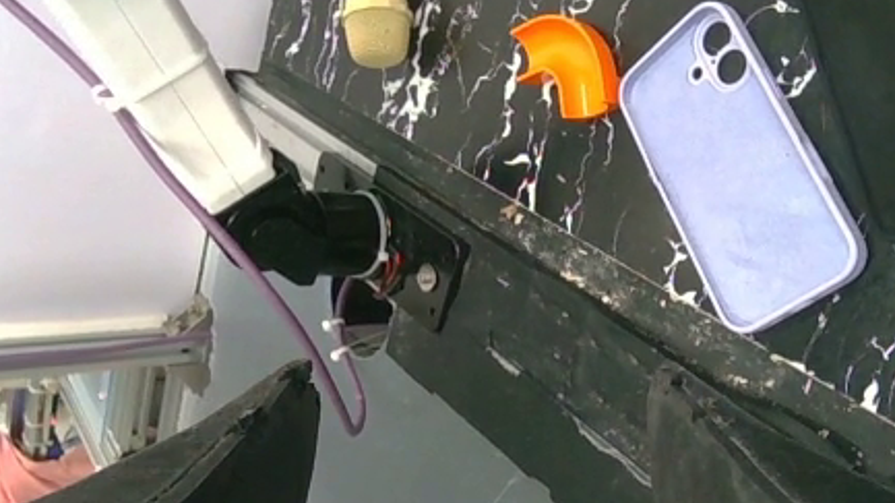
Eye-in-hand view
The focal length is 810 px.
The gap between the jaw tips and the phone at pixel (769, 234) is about 26.4 cm.
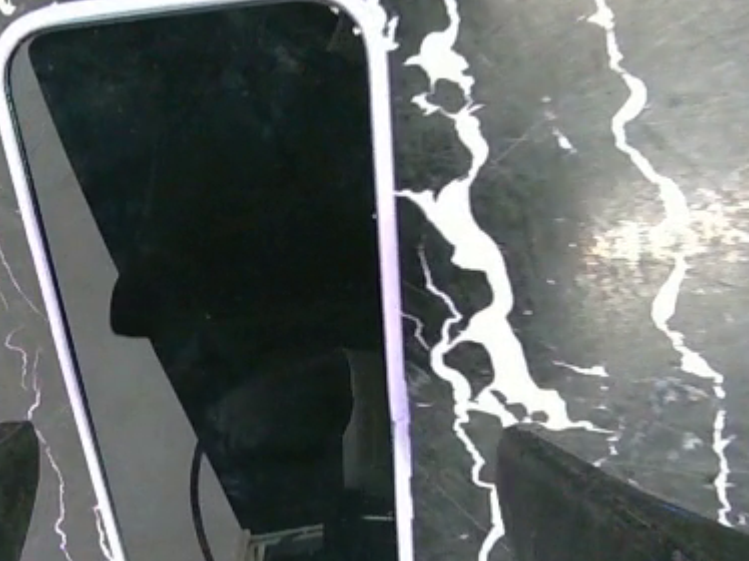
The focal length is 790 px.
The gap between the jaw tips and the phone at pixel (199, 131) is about 6.4 cm.
